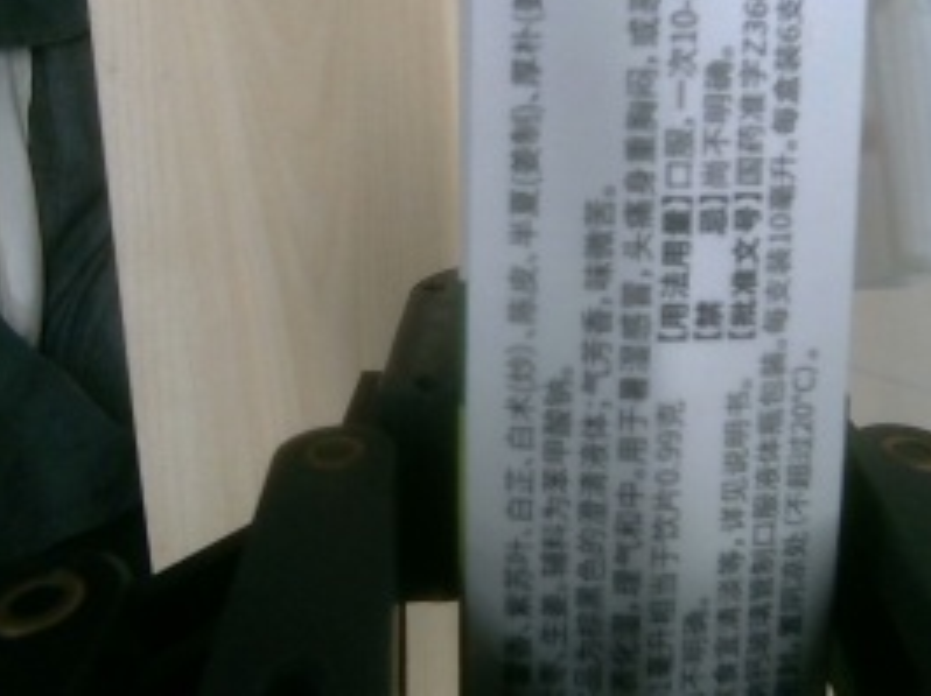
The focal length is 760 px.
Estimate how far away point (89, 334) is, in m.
0.337
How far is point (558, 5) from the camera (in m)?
0.060
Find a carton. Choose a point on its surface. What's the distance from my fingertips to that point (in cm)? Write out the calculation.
Where the fingertips would meet: at (566, 320), depth ≈ 11.2 cm
Carton: at (666, 120), depth ≈ 6.1 cm
Ahead = object depth - fingertip depth = 6.1 - 11.2 = -5.1 cm
Right of the fingertips ≈ 0.4 cm
Down from the fingertips ≈ -1.9 cm
Distance = sqrt(ahead^2 + right^2 + down^2) = sqrt((-5.1)^2 + 0.4^2 + (-1.9)^2) = 5.5 cm
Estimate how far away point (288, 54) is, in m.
0.242
